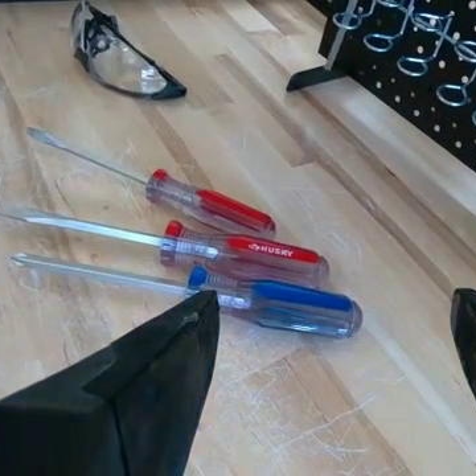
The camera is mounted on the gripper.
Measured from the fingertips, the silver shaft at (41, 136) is twelve inches away.
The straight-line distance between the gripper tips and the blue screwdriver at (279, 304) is six inches.
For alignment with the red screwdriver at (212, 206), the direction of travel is left.
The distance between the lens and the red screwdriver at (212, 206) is twelve inches.
